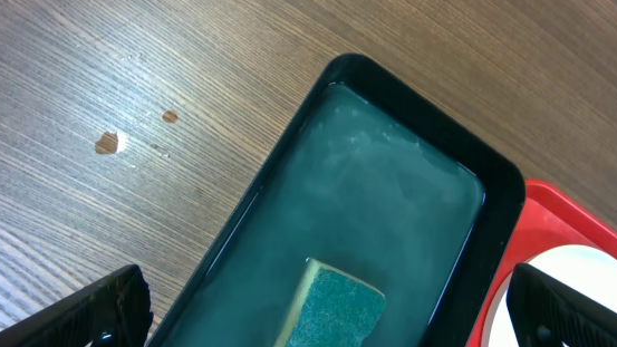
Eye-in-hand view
Prompt: Starting from the centre of the picture, which direction leads away from the tray seen at (555, 224), left or right? Return JSON.
Response: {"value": "left"}

Prompt: Tapping the tray seen at (555, 224) on its left edge sends it which way, away from the centre or toward the centre of the image? Return JSON.
Response: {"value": "away from the centre"}

